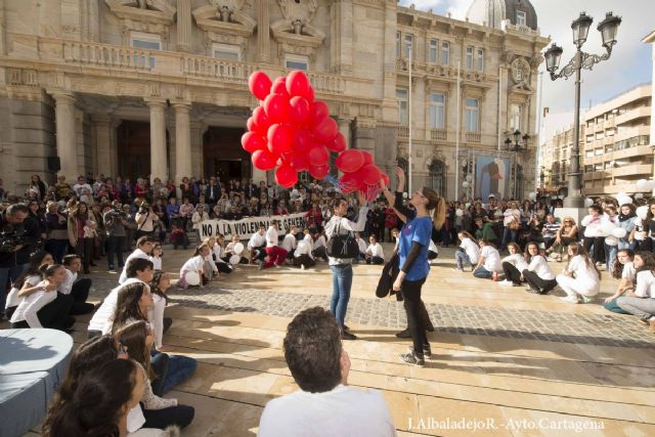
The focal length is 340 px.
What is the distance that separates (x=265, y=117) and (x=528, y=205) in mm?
14081

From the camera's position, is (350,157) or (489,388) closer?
(489,388)

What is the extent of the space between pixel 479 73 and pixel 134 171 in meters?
25.7

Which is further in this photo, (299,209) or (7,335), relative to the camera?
(299,209)

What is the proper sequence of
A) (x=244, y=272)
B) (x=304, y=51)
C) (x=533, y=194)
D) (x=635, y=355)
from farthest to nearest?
(x=533, y=194)
(x=304, y=51)
(x=244, y=272)
(x=635, y=355)

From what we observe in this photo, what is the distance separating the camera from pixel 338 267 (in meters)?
4.43

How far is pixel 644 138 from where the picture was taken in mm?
41906

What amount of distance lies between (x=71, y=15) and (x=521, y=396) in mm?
20400

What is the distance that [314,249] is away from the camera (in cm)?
1062

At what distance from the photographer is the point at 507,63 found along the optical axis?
27.2 m

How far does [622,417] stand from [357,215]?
333 centimetres

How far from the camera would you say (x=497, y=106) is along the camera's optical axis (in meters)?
27.3

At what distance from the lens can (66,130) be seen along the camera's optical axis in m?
13.6

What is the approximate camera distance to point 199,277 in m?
7.19

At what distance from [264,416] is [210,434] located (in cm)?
191

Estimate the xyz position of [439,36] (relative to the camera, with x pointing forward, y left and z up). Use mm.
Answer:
(25453, -8504, 13823)

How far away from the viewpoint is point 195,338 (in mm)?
4617

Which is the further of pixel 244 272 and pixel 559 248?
pixel 559 248

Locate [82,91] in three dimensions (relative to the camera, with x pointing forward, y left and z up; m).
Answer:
(13.60, 9.94, 5.15)

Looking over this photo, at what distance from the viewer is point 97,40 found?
15.5 metres

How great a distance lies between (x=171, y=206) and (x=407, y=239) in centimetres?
1097

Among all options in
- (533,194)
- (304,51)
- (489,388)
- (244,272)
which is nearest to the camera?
(489,388)

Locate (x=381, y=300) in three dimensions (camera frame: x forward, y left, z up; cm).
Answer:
(638, -102, -156)
